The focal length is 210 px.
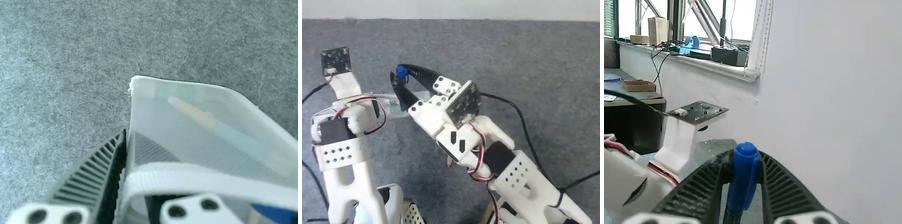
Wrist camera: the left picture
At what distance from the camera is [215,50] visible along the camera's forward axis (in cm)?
30.6

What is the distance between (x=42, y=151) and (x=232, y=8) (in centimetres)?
34.1

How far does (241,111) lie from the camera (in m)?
0.264

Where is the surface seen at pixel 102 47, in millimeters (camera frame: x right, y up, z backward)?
(-66, 94, -304)

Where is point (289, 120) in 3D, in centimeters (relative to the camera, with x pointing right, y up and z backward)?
(19.2, -1.0, -28.7)

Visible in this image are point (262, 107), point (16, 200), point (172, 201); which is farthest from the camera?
point (262, 107)

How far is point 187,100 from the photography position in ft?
0.883

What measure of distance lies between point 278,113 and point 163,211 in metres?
0.279

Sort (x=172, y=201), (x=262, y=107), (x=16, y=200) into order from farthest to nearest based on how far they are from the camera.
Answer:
(x=262, y=107) > (x=16, y=200) > (x=172, y=201)

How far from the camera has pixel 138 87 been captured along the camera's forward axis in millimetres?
288

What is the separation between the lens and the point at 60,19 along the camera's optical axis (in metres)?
0.312

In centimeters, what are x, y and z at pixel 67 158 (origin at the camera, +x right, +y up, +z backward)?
(-10.5, -5.9, -27.1)

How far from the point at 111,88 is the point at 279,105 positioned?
0.233m

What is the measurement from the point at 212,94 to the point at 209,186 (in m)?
0.202

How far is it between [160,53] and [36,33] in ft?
0.600

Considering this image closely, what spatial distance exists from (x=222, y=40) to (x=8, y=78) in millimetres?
307

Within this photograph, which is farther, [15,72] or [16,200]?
[15,72]

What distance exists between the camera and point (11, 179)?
0.265 metres

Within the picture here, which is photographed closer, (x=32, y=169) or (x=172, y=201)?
(x=172, y=201)

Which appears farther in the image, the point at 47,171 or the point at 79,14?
the point at 79,14

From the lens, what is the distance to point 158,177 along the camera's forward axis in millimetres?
94

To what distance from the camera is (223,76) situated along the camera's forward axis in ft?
0.978

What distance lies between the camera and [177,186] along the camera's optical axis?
0.088m
